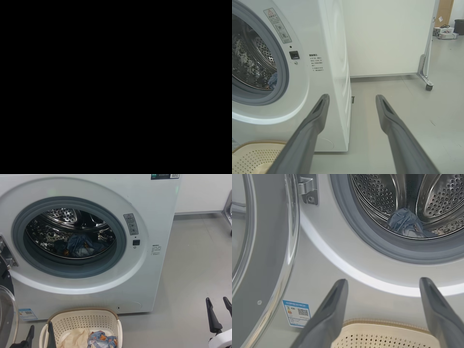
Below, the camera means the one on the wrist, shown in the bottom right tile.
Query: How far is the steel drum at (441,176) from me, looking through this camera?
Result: It's roughly 52.3 centimeters from the lens.
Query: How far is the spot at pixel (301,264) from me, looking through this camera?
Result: It's roughly 39.4 centimeters from the lens.
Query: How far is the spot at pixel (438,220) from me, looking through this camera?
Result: It's roughly 58.6 centimeters from the lens.
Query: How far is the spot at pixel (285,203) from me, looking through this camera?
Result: It's roughly 16.6 centimeters from the lens.
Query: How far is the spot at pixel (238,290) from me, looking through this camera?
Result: It's roughly 22.2 centimeters from the lens.
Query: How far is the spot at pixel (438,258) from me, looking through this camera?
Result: It's roughly 35.0 centimeters from the lens.
